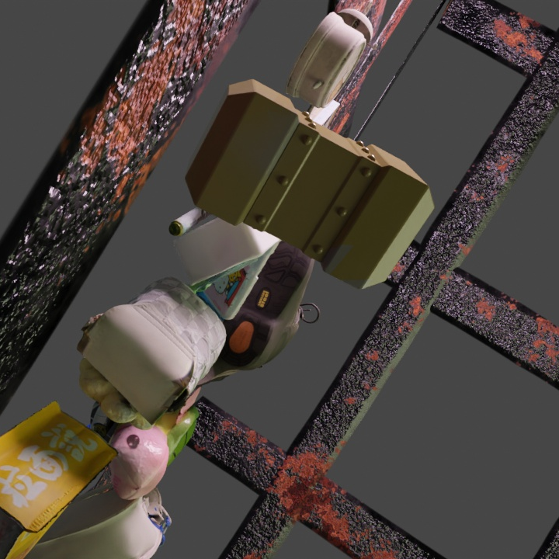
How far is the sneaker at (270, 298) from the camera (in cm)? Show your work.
Edge pixels: (305, 254), (222, 371)
True span across the view ≈ 19.9 cm
Span in the image = √((305 - 222)² + (371 - 254)²) = 143 px
Focal length ≈ 710 px
Distance from the camera = focal length · true span / span in the image = 710 · 19.9 / 143 = 98.8 cm
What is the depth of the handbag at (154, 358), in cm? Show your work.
Edge pixels: (112, 386), (200, 299)
True span across the view ≈ 12.3 cm
Span in the image = √((200 - 112)² + (386 - 299)²) = 124 px
Distance from the camera = focal length · true span / span in the image = 710 · 12.3 / 124 = 70.4 cm
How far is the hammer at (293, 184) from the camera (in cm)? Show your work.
Edge pixels: (207, 132), (411, 242)
True span across the view ≈ 23.3 cm
Span in the image = √((411 - 207)² + (242 - 132)²) = 232 px
Distance from the camera = focal length · true span / span in the image = 710 · 23.3 / 232 = 71.3 cm
